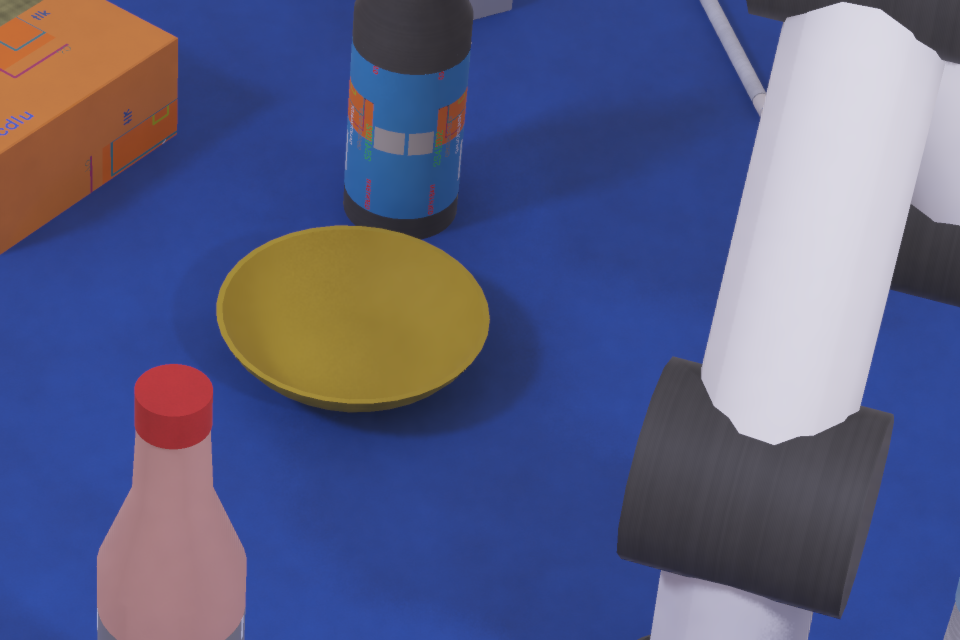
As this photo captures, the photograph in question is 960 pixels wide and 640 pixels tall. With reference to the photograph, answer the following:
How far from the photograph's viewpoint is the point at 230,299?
1.54m

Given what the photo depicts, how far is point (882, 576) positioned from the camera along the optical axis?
4.812ft

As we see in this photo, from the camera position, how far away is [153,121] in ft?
5.45

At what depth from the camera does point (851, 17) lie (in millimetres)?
1186

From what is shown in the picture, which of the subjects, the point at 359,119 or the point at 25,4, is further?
the point at 25,4

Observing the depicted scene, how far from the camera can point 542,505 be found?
148.7 centimetres

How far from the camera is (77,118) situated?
1.60m

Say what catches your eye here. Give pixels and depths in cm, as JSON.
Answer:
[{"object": "bowl", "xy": [352, 317], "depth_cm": 157.5}]

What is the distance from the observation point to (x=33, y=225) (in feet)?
5.28

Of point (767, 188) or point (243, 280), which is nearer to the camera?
point (767, 188)

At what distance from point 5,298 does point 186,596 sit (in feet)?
1.28

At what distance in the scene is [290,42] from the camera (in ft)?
5.77

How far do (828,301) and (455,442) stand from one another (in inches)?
13.70

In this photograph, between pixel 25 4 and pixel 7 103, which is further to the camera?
pixel 25 4

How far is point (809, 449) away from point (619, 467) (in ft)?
0.99

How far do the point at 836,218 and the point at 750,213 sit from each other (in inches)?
1.47

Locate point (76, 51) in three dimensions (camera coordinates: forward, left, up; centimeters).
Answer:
(162.7, 21.1, 14.1)

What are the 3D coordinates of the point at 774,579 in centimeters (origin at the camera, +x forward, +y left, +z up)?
(122.8, -11.6, -10.3)
